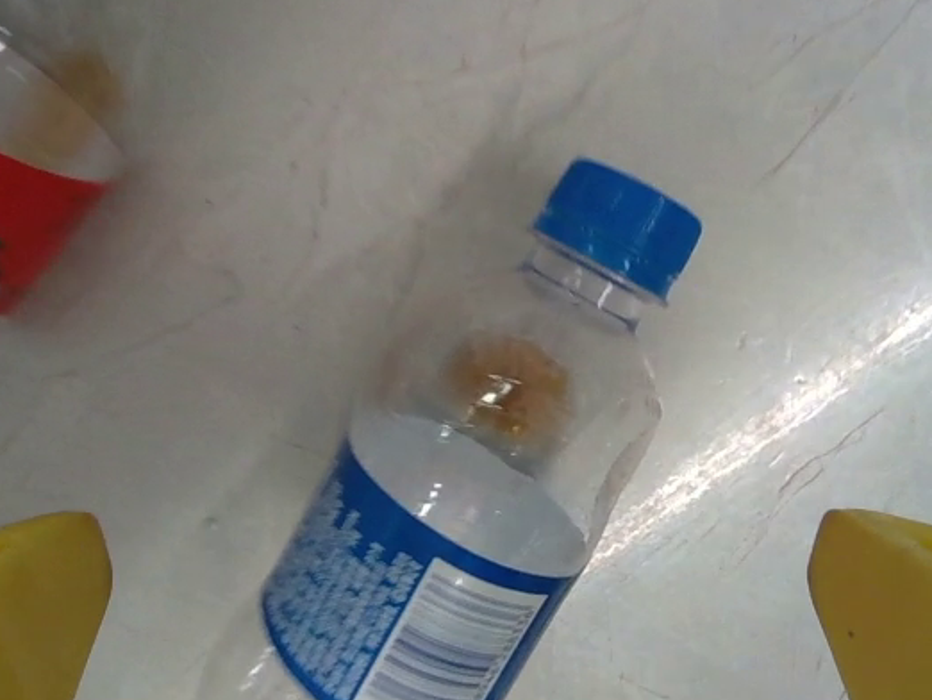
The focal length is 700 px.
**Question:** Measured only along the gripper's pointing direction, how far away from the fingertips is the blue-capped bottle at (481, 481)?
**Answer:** 1.3 in.

